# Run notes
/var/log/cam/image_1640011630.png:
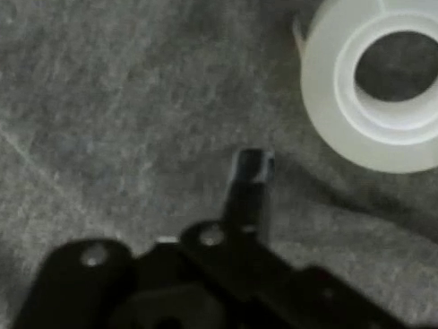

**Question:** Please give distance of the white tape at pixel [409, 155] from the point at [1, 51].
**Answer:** 12.0 cm.

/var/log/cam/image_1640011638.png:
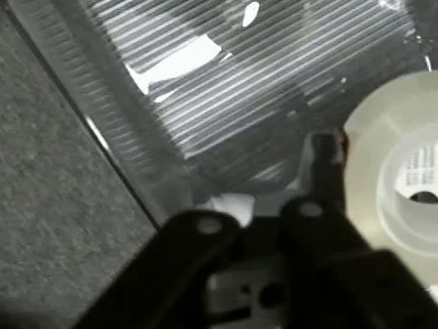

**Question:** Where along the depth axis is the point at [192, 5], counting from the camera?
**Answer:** 23.1 cm.

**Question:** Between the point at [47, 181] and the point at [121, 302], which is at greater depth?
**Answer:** The point at [47, 181].

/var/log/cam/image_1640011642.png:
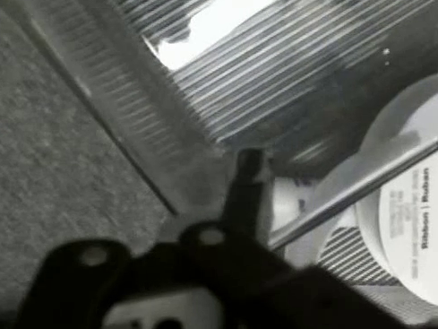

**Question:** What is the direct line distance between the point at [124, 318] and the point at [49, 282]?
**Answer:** 1.2 cm.

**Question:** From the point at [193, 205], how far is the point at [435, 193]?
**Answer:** 8.8 cm.

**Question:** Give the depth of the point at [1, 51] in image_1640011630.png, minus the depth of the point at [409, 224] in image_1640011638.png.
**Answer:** 3.8 cm.

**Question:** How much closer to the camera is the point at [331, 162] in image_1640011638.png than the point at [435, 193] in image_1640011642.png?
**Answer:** 9.0 cm.

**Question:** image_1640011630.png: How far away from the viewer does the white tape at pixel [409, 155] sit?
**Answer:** 17.9 cm.

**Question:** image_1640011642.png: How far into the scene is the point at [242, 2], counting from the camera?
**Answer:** 20.5 cm.

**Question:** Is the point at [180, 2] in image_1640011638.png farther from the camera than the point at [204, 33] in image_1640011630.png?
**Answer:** Yes.

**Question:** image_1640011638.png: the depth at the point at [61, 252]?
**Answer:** 26.6 cm.

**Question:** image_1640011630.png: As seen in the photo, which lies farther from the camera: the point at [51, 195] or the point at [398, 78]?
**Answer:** The point at [51, 195].

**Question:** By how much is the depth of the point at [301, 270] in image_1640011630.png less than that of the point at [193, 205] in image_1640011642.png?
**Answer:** 14.1 cm.

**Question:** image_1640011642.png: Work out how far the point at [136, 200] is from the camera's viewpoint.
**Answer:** 23.7 cm.

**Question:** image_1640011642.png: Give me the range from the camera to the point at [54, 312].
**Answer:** 10.1 cm.

